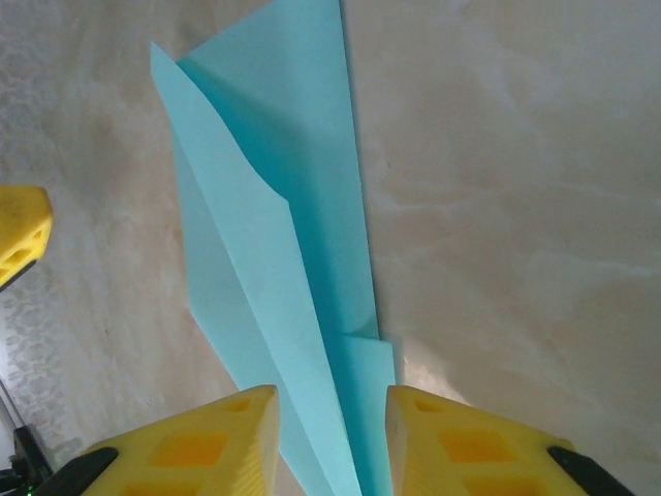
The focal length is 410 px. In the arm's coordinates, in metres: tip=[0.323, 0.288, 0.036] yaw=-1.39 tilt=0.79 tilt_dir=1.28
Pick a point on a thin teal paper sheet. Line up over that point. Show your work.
Thin teal paper sheet: pixel (258, 100)
Going straight down, the gripper lands at: (390, 374)
Gap right in the picture: about -0.052 m
Gap up in the picture: about 0.080 m
Picture right, in the arm's axes = (cos(yaw), sin(yaw)) = (cos(-1.39), sin(-1.39)) = (0.180, -0.984)
Picture up, in the arm's axes = (-sin(yaw), cos(yaw)) = (0.984, 0.180)
Move = gap right * picture right + gap up * picture up = -0.052 * (0.180, -0.984) + 0.080 * (0.984, 0.180) = (0.069, 0.066) m
New position = tip + move = (0.323, 0.288) + (0.069, 0.066) = (0.392, 0.354) m
Distance to move = sqrt(0.069^2 + 0.066^2) = 0.095 m
Lined up to begin with (within 0.02 m)? 0.095 >= 0.02, so no
